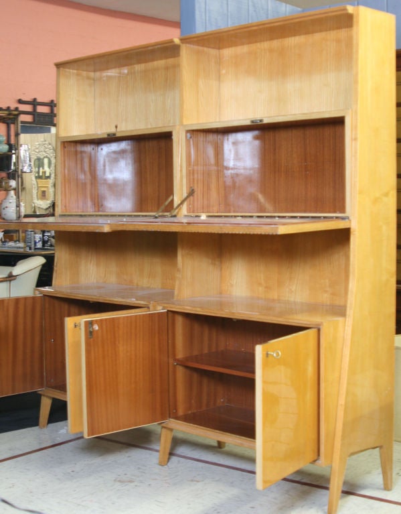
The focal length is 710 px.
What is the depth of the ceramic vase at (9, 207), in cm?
523.0
